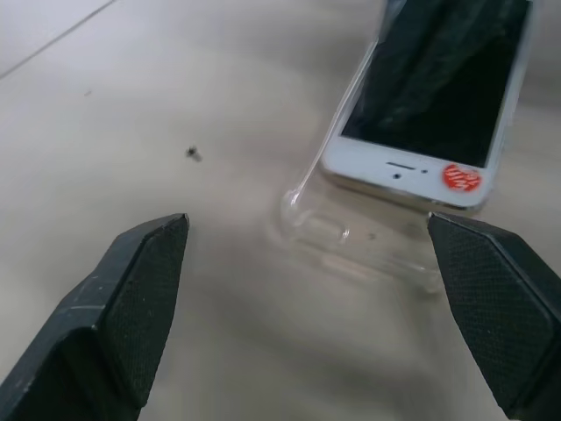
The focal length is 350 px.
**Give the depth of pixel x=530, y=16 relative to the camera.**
Approximately 14.2 cm.

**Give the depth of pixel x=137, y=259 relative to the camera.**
Approximately 6.8 cm.

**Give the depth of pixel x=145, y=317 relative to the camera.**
Approximately 6.9 cm.

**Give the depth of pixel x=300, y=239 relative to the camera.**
Approximately 11.8 cm.

